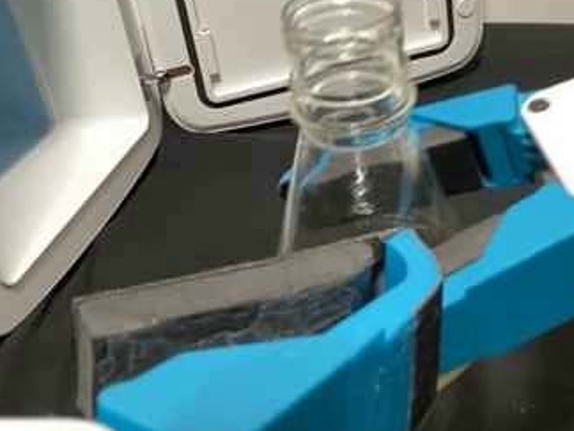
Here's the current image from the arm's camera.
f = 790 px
1. Say the depth of the point at (470, 426). Report lengths in centimetres. Answer in a sentence.
The picture puts the point at (470, 426) at a depth of 33.4cm.
2. For this image, determine the depth of the point at (208, 22). Report lengths in centimetres. Answer in a sentence.
The distance from the camera to the point at (208, 22) is 58.7cm.
3. Camera-to-point at (415, 25) range (centimetres)? Answer in a sentence.
Looking through the camera, the point at (415, 25) is about 62.8cm away.
4. Give the depth of the point at (229, 141) relative to the camera. Report lengths in centimetres. Answer in a sentence.
The camera sees the point at (229, 141) at a depth of 61.9cm.
5. The point at (45, 25) is how far from the camera (centimetres)? Answer in a sentence.
The point at (45, 25) appears at a camera distance of 57.6cm.
6. how far between the point at (229, 141) and the point at (415, 25)
Report lengths in centimetres. Answer in a sentence.
The real-world distance between the point at (229, 141) and the point at (415, 25) is approximately 17.6cm.
7. How far off is the point at (78, 73) from whoever took this picture (centimetres)? Answer in a sentence.
In camera coordinates, the point at (78, 73) has a depth of 59.4cm.
